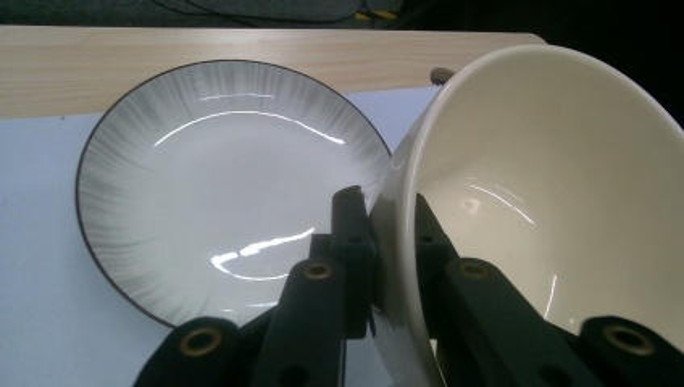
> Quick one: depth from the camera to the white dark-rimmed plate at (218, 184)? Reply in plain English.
The camera is separated from the white dark-rimmed plate at (218, 184) by 21.6 cm.
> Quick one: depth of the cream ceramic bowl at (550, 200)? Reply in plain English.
The camera is separated from the cream ceramic bowl at (550, 200) by 12.4 cm.
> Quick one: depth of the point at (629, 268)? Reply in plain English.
The camera is separated from the point at (629, 268) by 10.3 cm.
